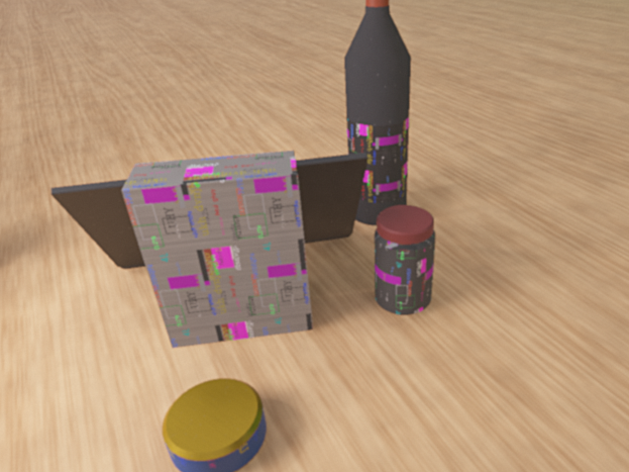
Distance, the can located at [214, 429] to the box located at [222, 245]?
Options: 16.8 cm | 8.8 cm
16.8 cm

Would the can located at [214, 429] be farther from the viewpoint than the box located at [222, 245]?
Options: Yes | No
No

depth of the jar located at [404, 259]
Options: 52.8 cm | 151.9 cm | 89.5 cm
52.8 cm

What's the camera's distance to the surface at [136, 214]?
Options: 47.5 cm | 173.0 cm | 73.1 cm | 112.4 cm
47.5 cm

